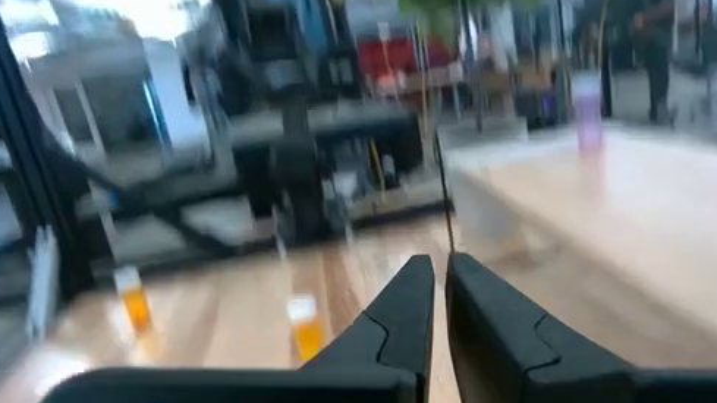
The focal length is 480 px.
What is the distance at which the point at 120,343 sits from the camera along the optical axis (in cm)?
57.3

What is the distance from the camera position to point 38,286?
2.218 ft

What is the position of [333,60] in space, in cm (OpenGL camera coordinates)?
(-2.7, 15.9, -53.6)

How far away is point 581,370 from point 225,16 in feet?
1.83

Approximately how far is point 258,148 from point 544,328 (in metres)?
1.12

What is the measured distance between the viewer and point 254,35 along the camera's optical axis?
0.52 meters

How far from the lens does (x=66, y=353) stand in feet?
1.89

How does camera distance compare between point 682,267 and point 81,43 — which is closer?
point 682,267

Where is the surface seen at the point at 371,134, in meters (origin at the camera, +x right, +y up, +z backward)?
(0.037, 0.178, -1.250)

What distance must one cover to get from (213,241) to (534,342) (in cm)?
74.7

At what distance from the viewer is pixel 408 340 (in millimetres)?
65

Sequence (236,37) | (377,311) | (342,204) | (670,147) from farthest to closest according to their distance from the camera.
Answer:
(342,204) > (236,37) > (670,147) > (377,311)

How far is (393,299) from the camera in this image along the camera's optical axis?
7.9 centimetres

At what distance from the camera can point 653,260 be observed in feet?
0.72

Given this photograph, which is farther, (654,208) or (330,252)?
(330,252)

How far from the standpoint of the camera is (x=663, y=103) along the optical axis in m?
3.41

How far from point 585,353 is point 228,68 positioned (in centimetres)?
48.5

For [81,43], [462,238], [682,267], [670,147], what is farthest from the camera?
[81,43]

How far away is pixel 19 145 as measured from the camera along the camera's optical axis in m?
0.69

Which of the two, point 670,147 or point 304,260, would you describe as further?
point 304,260

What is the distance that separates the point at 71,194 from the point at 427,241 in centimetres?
53.1

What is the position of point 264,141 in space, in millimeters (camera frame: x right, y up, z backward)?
(-220, 143, -1140)

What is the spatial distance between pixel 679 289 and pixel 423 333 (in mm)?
179
